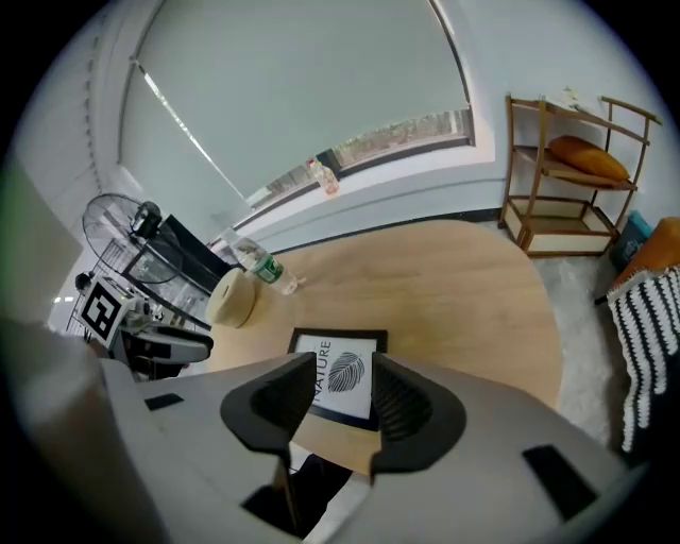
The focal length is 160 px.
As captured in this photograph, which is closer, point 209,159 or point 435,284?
point 435,284

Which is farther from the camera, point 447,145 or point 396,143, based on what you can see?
point 396,143

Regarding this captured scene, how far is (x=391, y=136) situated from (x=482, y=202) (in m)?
0.763

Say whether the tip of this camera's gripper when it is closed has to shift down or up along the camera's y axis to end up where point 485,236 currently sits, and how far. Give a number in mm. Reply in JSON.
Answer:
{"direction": "up", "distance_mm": 137}

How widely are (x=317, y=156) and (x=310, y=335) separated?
4.012 feet

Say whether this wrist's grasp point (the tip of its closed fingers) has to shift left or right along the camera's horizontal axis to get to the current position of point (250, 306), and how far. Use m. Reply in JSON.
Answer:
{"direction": "left", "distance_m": 0.302}

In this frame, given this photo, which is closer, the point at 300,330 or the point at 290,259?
the point at 300,330

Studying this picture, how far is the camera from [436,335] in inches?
9.90

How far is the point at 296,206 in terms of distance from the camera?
126.5cm

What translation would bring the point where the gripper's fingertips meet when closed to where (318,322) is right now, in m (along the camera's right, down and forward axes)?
(-0.048, 0.069, 0.267)

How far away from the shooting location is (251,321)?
1.591ft

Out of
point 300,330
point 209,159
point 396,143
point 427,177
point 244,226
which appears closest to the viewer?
point 300,330

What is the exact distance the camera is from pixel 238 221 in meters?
1.854

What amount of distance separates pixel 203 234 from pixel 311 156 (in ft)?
8.621

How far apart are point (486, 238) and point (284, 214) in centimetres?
138.2

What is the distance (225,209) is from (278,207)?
857mm

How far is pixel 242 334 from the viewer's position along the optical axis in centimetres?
47.0

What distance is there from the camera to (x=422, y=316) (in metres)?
0.282

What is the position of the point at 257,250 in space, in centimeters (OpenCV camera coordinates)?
(-19.6, -5.0, 35.3)

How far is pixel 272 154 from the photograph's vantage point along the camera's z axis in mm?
1045

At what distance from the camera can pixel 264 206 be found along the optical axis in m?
1.641

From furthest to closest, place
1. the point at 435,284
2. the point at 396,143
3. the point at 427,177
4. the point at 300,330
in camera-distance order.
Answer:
the point at 396,143 > the point at 427,177 > the point at 300,330 > the point at 435,284

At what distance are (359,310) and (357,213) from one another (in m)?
0.878

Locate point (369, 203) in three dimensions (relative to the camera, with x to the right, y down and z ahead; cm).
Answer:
(18.2, -44.2, 98.9)

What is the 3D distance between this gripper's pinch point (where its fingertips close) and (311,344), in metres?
0.267

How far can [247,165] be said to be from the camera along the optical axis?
3.783 feet

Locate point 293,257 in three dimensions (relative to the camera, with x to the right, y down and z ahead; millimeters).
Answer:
(-176, -52, 585)
